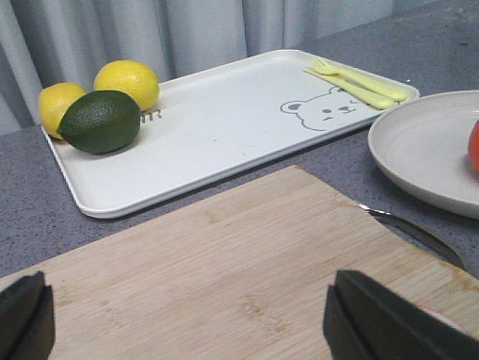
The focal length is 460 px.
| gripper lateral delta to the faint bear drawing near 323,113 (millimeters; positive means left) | -153 |
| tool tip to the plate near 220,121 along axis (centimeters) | 41.9 |
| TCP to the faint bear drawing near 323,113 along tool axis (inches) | 15.8 |
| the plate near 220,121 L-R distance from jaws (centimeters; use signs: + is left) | -4.4 |
